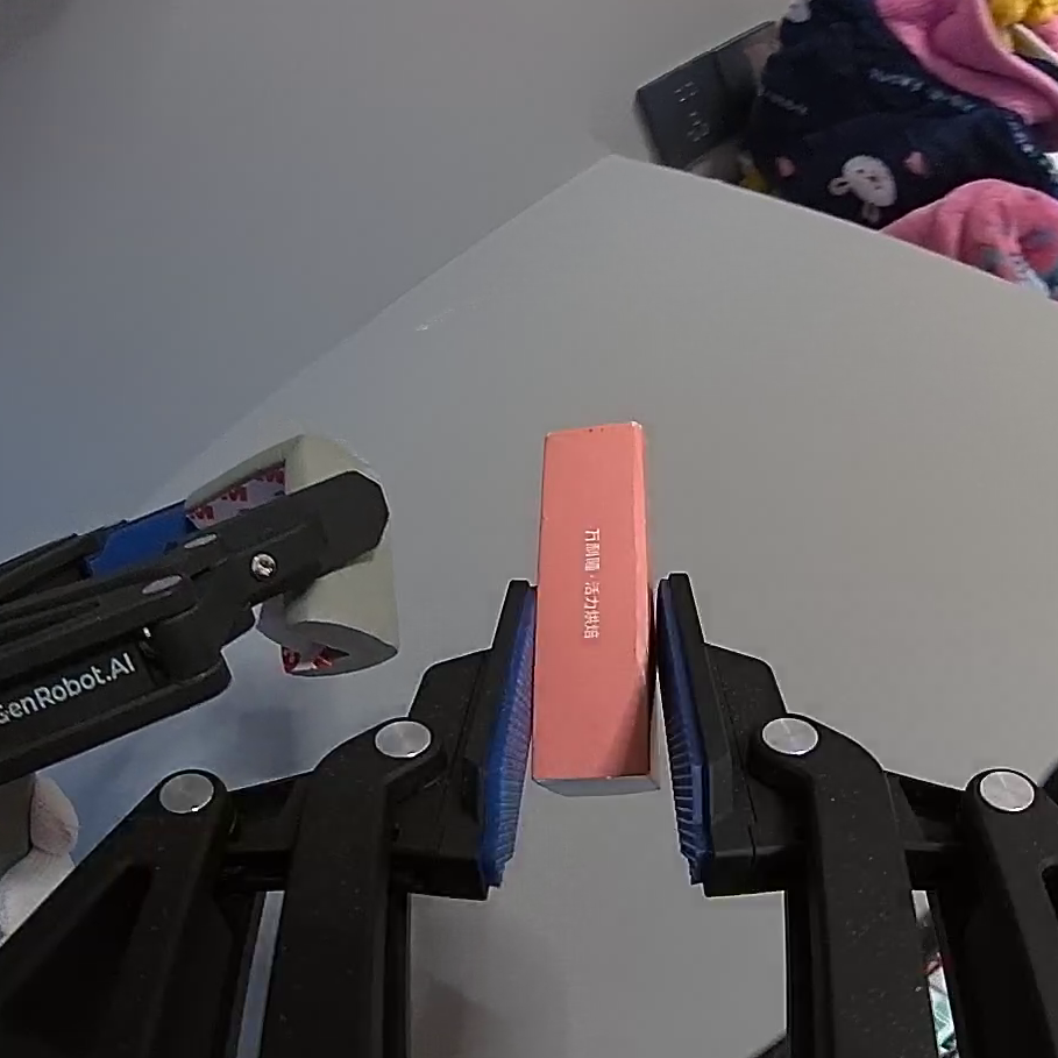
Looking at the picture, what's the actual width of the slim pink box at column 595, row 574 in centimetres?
1.9 cm
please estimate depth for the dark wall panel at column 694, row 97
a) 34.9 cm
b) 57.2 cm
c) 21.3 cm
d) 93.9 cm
b) 57.2 cm
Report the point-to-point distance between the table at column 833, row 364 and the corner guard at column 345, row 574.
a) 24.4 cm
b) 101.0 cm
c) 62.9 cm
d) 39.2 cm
a) 24.4 cm
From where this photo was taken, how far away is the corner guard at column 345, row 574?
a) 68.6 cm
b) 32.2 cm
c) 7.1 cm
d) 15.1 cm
d) 15.1 cm
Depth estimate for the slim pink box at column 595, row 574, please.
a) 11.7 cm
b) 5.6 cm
a) 11.7 cm
